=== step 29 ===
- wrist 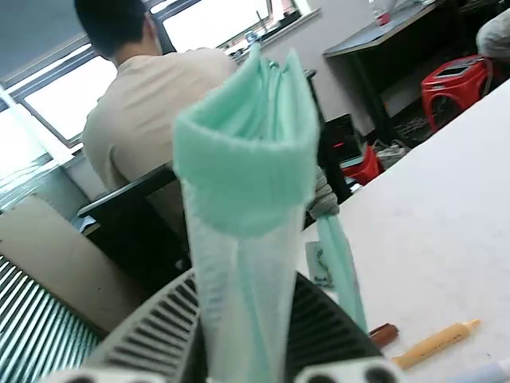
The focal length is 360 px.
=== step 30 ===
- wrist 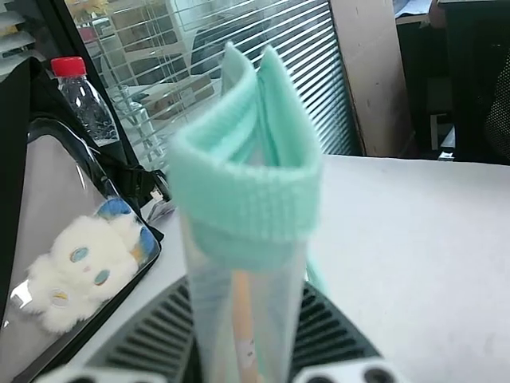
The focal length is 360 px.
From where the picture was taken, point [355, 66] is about 105 centimeters away.
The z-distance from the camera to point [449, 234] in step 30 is 36 centimeters.
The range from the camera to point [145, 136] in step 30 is 68 centimeters.
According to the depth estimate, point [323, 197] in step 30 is 47 centimeters from the camera.
